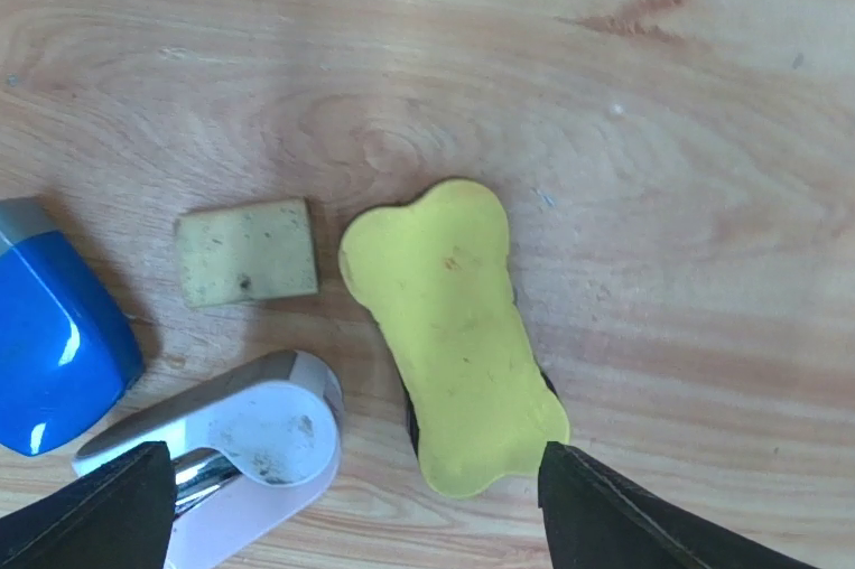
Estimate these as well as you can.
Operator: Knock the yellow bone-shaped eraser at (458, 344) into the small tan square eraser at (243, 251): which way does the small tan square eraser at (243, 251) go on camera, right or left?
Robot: Left.
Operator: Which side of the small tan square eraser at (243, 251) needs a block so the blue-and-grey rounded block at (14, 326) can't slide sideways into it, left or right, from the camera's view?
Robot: Left.
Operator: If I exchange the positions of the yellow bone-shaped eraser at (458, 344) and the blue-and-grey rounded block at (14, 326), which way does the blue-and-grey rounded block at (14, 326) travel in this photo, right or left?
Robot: Right.
